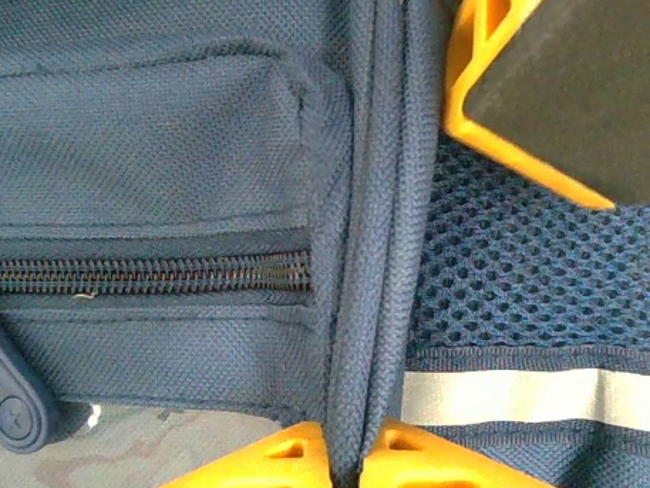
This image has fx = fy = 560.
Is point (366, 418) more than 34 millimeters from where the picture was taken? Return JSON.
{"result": true}
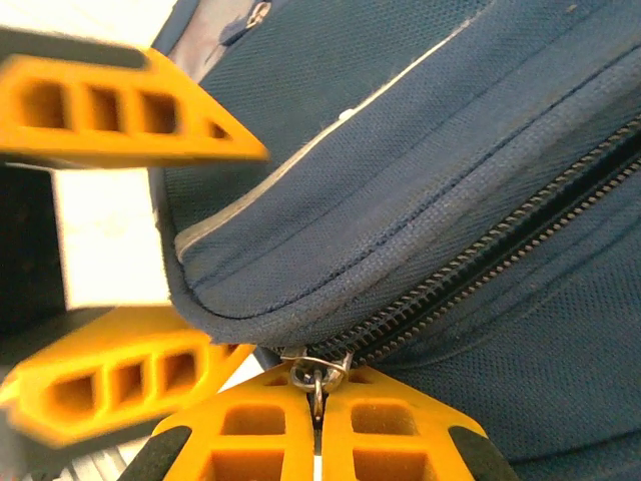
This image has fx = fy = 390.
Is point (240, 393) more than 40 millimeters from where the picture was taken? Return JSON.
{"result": true}
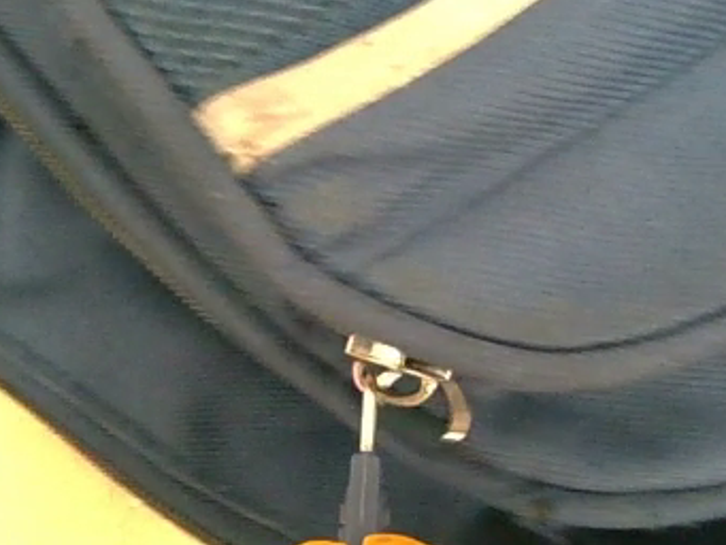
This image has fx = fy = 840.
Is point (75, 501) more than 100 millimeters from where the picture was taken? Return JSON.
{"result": true}
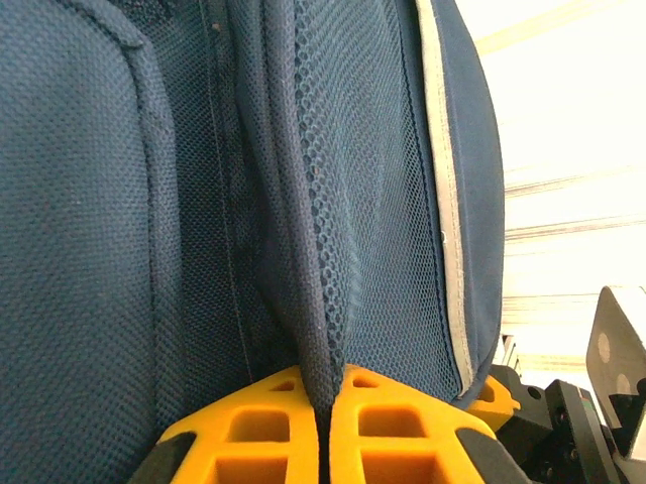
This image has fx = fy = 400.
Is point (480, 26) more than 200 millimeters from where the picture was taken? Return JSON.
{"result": true}
